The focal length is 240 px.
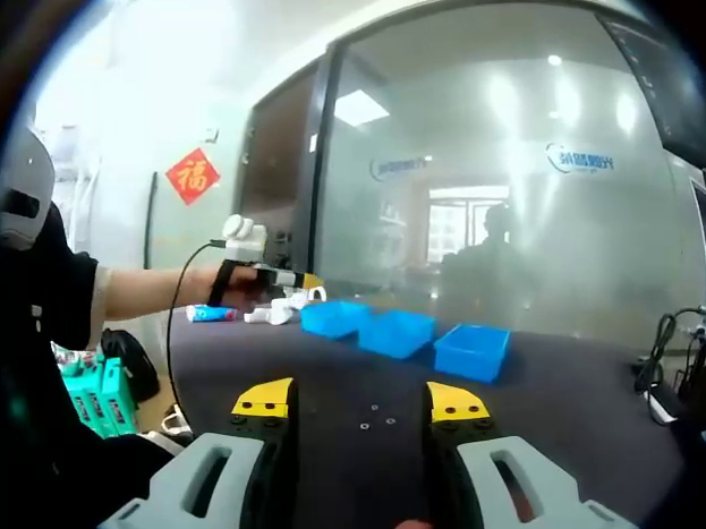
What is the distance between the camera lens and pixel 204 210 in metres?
1.497

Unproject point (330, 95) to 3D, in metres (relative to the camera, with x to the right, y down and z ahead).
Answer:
(-0.130, -0.885, 1.032)

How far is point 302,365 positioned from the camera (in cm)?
38.2

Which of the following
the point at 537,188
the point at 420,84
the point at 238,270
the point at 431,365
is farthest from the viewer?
the point at 420,84

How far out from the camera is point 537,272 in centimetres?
52.9

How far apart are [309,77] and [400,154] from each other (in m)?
1.069

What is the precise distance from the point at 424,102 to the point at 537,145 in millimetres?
446

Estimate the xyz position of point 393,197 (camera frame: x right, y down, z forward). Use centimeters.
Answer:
(14.5, -24.1, 83.2)

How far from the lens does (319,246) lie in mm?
1072

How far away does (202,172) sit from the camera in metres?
1.430

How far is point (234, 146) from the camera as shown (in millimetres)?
1562

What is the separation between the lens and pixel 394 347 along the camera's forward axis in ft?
1.411

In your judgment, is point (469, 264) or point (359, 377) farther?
point (469, 264)

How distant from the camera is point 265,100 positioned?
1532 millimetres

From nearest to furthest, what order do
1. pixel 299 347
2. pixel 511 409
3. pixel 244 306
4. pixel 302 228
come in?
pixel 511 409 < pixel 244 306 < pixel 299 347 < pixel 302 228

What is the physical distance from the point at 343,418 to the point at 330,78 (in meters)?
1.432

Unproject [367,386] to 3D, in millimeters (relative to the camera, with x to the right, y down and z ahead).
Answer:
(20, 180, 321)

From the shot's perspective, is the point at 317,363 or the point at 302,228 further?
the point at 302,228

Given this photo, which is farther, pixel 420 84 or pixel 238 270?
pixel 420 84

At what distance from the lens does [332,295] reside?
1031 millimetres

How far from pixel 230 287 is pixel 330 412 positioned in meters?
0.228

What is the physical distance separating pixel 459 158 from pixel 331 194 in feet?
1.859

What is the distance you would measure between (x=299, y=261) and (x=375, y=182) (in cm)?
48.2
